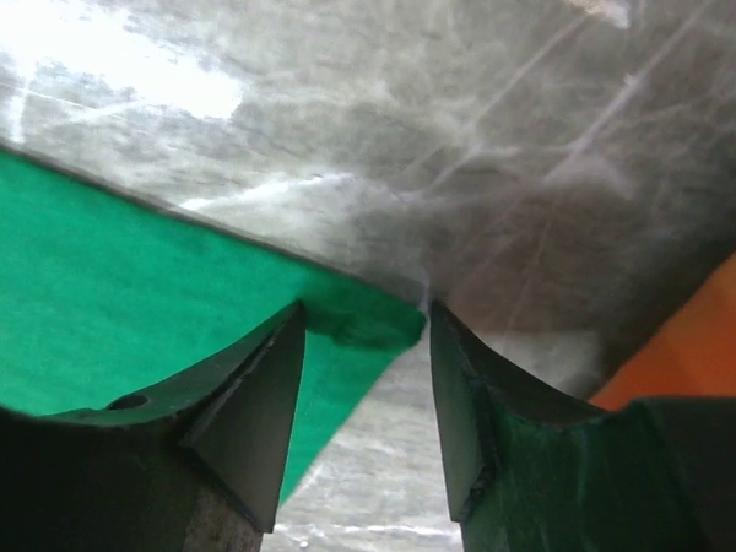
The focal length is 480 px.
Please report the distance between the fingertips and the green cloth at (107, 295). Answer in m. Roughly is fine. 0.08 meters, roughly.
